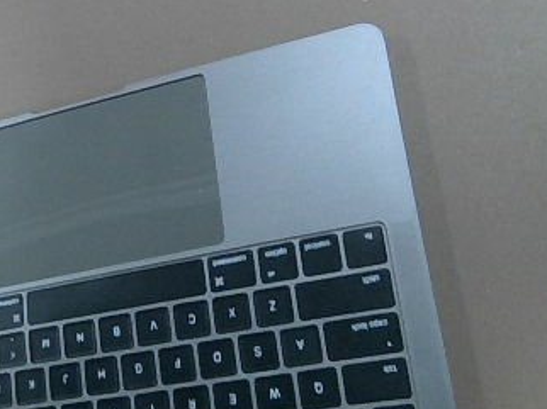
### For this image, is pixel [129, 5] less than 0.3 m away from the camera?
no

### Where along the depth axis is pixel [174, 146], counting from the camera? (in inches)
15 in

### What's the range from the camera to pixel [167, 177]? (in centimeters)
37 cm

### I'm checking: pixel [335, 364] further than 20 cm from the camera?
yes

